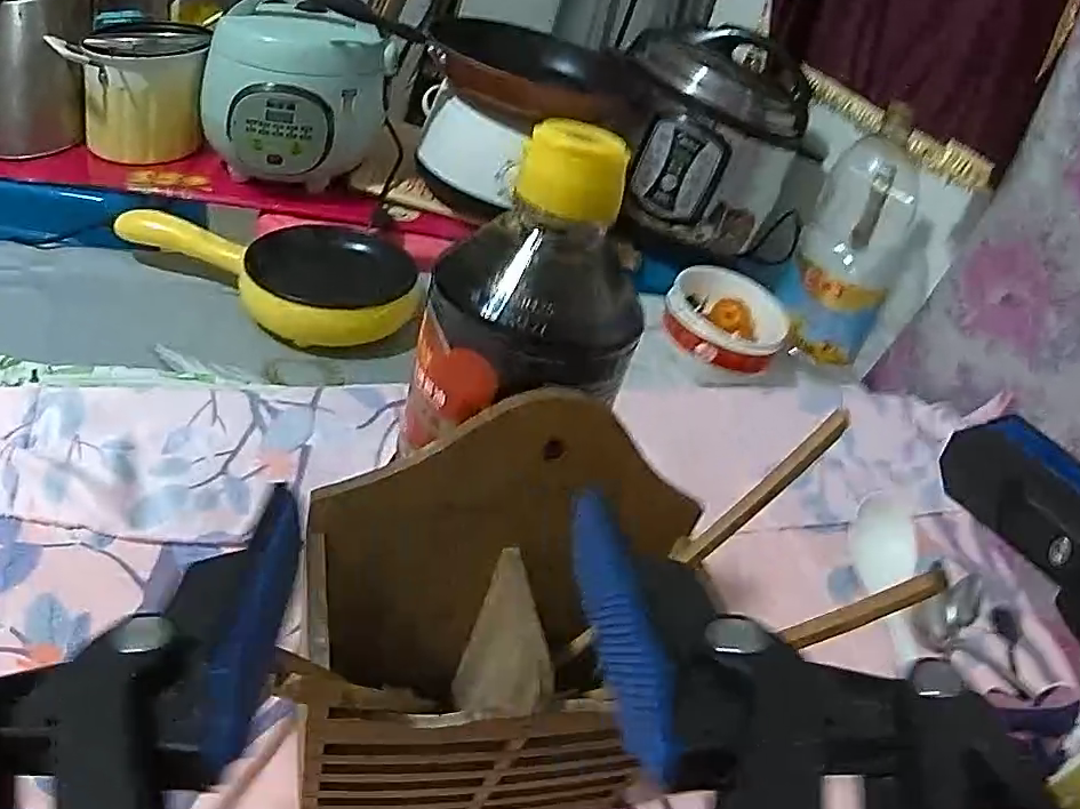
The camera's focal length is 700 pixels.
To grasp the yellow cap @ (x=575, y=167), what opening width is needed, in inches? 1.3 inches.
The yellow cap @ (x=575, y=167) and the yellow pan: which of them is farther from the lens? The yellow pan.
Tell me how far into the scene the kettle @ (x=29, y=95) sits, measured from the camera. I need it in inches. 27.9 inches.
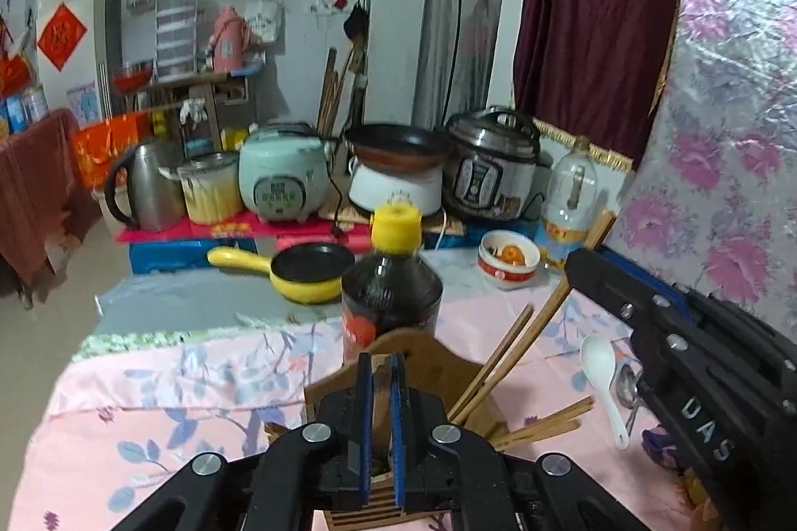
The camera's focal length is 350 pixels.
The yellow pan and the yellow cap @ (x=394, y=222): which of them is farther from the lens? The yellow pan.
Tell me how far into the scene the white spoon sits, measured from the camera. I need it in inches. 17.6 inches.
